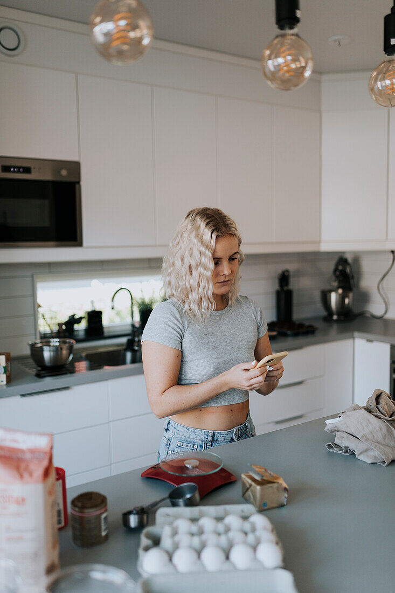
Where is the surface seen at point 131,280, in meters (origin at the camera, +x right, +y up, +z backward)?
(-0.42, 0.10, -3.21)

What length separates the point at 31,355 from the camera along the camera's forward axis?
247 centimetres

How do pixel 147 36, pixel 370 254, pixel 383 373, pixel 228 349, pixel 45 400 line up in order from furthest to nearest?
pixel 370 254
pixel 383 373
pixel 45 400
pixel 228 349
pixel 147 36

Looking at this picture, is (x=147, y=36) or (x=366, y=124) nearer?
(x=147, y=36)

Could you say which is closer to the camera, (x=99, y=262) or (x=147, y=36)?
(x=147, y=36)

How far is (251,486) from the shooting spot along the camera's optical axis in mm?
1167

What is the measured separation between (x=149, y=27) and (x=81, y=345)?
2306mm

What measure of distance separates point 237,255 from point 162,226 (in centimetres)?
124

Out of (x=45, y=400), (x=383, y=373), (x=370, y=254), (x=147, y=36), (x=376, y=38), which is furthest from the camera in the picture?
(x=370, y=254)

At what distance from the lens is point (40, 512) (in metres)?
0.79

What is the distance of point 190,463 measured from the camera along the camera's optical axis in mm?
1266

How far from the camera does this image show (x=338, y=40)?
281 centimetres

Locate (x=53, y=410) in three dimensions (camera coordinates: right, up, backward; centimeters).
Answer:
(-67, -53, -237)

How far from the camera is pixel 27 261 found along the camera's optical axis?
2.47m

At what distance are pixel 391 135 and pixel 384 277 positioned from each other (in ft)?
3.57

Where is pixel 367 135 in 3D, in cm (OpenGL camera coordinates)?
(114, 109, -344)

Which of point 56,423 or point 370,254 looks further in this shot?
point 370,254

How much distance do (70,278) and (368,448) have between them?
79.8 inches

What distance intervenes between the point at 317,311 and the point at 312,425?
250 cm

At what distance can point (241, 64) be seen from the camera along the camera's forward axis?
311cm

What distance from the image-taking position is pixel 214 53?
298cm

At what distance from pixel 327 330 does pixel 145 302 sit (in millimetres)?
1274

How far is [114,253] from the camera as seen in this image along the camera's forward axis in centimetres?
273
